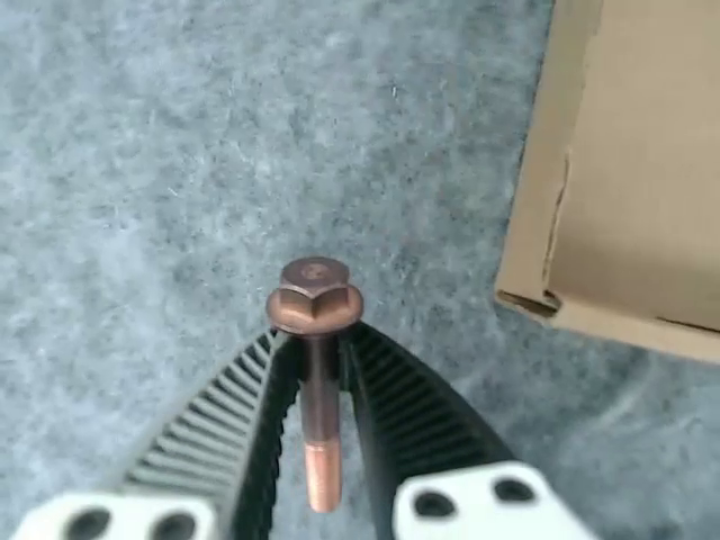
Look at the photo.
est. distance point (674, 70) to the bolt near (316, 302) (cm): 13
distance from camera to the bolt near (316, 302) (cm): 10
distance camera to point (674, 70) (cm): 15
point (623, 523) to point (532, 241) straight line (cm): 10
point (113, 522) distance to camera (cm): 7
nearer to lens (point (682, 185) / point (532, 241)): point (532, 241)
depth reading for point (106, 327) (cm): 15
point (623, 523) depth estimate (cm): 15
